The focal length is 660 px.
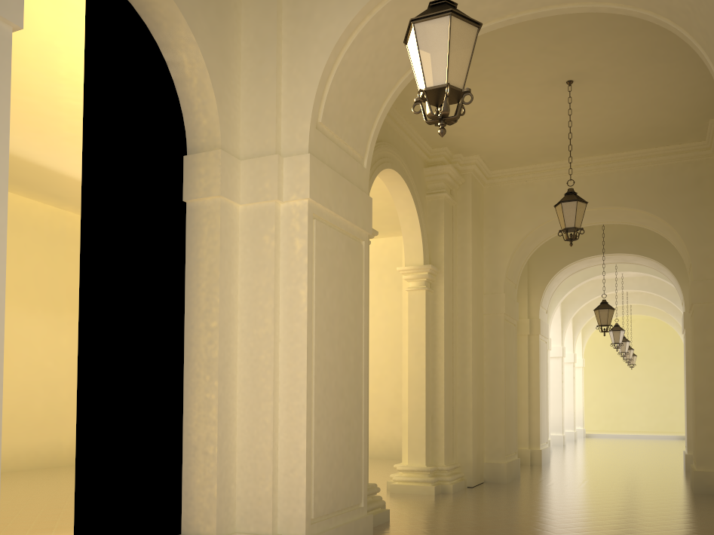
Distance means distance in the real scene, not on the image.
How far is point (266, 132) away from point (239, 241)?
1059 millimetres

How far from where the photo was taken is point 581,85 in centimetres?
1078

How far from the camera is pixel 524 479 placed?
45.6ft

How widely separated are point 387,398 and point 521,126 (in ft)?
32.1

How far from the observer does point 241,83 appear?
22.5 ft

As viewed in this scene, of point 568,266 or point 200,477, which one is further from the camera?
point 568,266

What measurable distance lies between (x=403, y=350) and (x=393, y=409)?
6.93m

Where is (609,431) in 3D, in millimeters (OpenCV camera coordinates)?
(14094, 9058, 35667)

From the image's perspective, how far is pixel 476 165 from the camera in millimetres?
13711

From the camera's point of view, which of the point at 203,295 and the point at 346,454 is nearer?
the point at 203,295

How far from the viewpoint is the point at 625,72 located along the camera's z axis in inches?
409

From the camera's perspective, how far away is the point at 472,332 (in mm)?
13173

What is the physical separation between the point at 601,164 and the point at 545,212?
1373 millimetres

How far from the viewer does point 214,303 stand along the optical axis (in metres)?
6.15

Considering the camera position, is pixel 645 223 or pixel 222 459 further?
pixel 645 223

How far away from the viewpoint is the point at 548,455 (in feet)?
59.8

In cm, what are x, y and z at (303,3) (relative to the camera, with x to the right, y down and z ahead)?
(-51, -248, 682)

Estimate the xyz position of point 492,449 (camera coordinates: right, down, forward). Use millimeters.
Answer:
(2863, 3806, 13463)

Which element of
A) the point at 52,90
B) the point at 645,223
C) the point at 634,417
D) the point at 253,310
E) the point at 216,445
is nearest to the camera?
the point at 216,445

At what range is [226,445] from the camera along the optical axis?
5.99 meters

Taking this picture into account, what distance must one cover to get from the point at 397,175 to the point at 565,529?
6.42m

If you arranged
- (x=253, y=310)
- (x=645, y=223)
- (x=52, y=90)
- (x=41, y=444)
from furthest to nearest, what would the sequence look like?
(x=41, y=444)
(x=645, y=223)
(x=52, y=90)
(x=253, y=310)

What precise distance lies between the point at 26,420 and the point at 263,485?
12438mm
